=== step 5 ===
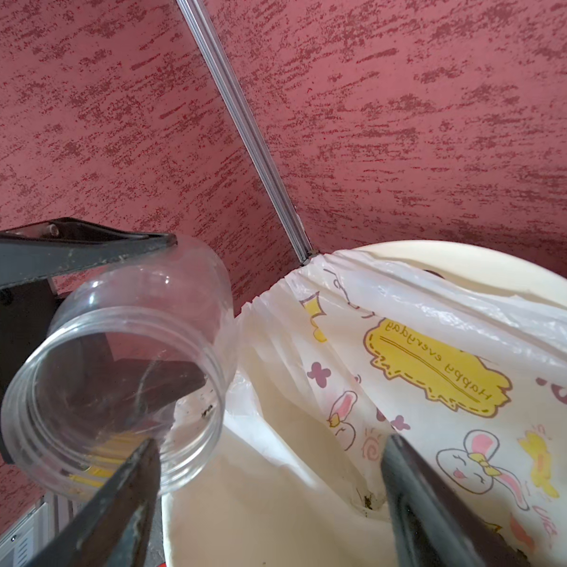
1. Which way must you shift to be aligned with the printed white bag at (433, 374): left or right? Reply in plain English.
To bring the tool in line with the printed white bag at (433, 374), nudge it right.
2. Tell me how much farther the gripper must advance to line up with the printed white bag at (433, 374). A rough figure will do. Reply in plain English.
In the gripper's forward direction, the gap from the tips to the printed white bag at (433, 374) measures 14 cm.
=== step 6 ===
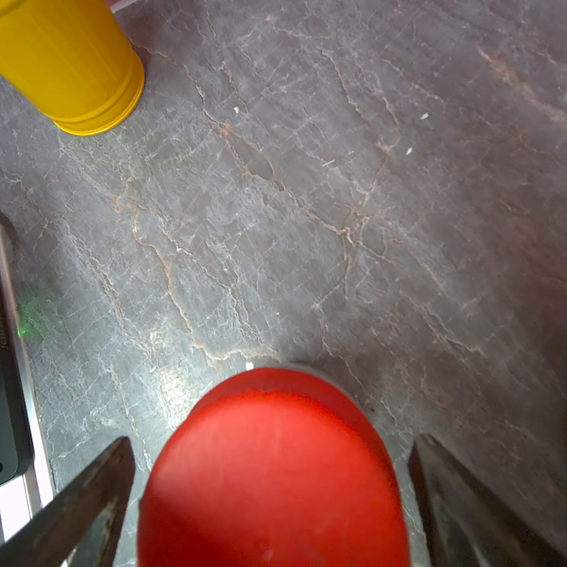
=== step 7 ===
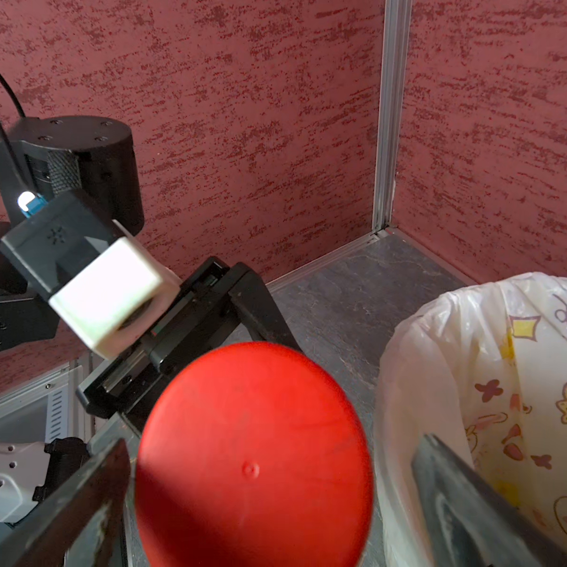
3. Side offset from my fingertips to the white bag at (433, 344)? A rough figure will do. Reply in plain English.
The arm's lateral step to align the jaws with the white bag at (433, 344) is 12 cm right.
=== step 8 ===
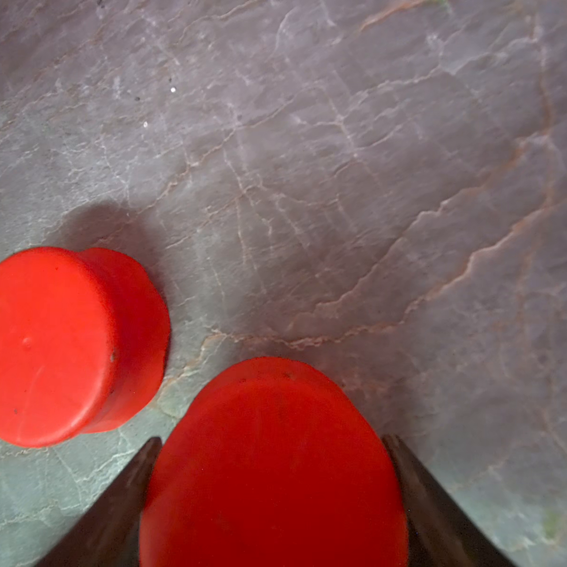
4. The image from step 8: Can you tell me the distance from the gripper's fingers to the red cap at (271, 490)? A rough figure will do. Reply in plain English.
The gap from the gripper tips to the red cap at (271, 490) is around 3 cm.
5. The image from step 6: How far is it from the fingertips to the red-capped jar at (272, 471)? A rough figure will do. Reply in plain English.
Measured at the fingertips, my distance to the red-capped jar at (272, 471) is 2 cm.
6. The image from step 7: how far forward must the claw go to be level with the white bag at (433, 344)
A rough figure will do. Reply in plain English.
Along the gripper's pointing direction, the white bag at (433, 344) lies ahead of the fingertips by 13 cm.
